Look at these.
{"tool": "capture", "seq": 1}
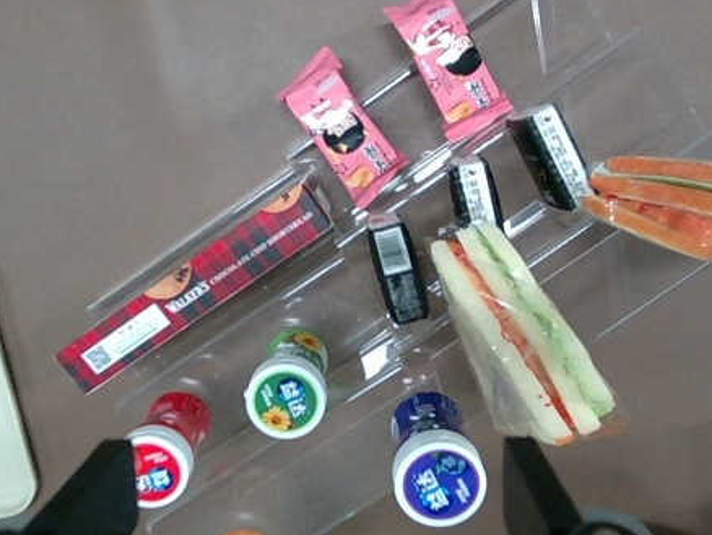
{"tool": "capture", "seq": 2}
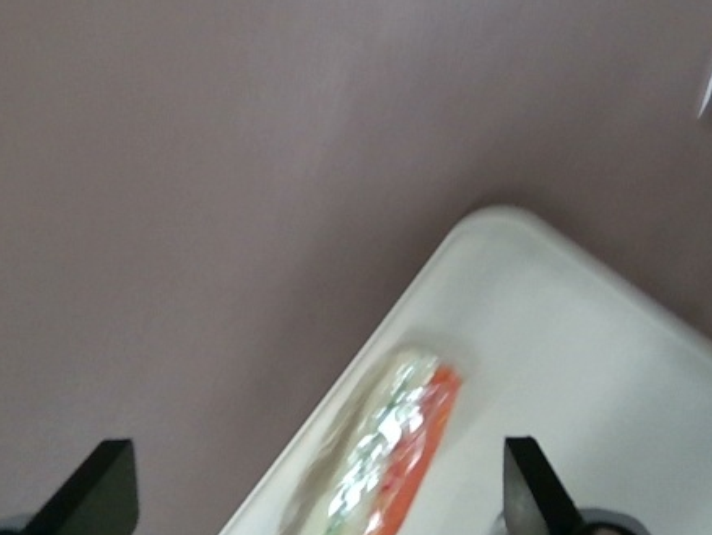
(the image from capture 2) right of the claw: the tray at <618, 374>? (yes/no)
yes
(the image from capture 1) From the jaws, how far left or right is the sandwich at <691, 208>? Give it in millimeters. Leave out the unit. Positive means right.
192
